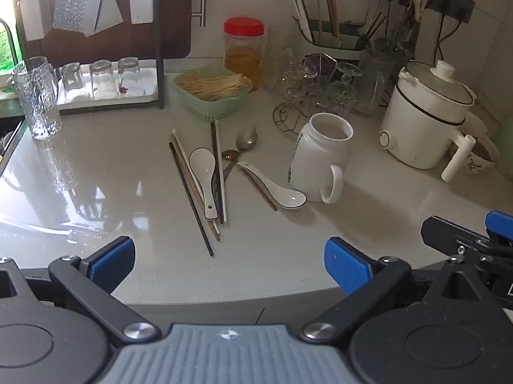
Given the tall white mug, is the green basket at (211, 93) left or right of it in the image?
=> left
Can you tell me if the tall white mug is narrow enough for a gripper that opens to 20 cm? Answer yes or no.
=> Yes
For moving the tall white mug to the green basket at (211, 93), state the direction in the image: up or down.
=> up
